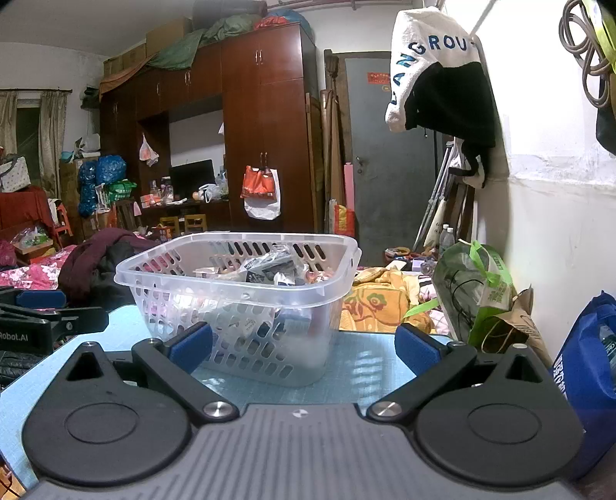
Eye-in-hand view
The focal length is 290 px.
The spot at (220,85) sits 7.3 ft from the camera.
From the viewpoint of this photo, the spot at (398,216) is 8.3 ft away.
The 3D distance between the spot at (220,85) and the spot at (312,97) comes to 2.9 ft.
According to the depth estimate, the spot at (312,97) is 7.4 ft from the camera.
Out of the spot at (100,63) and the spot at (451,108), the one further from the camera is the spot at (100,63).
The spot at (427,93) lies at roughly 3.0 ft from the camera.
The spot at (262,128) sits 7.5 ft from the camera.
